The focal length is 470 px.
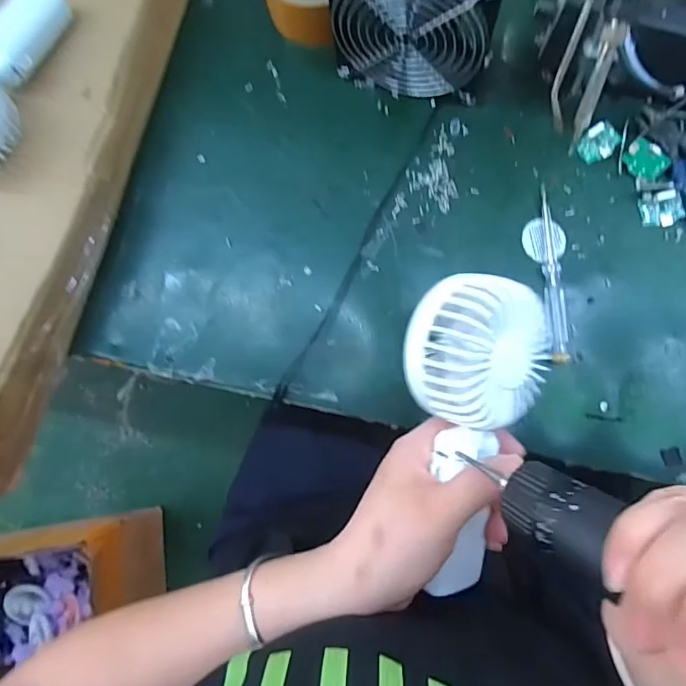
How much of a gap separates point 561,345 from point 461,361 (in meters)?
0.135

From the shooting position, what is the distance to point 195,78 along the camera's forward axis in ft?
1.343

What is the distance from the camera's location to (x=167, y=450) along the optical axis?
1129 mm

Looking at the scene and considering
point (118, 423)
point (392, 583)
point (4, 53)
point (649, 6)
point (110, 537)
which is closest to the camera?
point (392, 583)

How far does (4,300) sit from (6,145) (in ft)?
0.525

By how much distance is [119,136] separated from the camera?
37.5cm

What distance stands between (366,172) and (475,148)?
0.305 ft

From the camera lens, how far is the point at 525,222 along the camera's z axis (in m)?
0.370

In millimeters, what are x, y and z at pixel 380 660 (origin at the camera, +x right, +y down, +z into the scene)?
(18, 144, 229)

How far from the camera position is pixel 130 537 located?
3.057 ft

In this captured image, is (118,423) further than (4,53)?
Yes

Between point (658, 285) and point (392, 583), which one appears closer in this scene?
point (392, 583)

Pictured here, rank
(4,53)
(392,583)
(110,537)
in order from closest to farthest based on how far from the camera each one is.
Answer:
(392,583) < (4,53) < (110,537)

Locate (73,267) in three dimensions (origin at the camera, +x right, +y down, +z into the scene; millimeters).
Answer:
(-207, -60, 368)

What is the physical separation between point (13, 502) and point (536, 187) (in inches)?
49.51

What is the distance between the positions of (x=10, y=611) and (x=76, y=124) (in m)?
0.937

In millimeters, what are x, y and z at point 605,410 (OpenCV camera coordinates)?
(192, 48, 347)

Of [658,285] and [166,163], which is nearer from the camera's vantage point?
[658,285]

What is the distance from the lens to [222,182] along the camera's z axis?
1.319ft

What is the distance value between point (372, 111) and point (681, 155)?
24.9cm

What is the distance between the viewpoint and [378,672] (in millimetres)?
223

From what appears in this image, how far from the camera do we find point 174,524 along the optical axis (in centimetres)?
112.7

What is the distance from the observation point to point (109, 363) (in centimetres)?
38.6
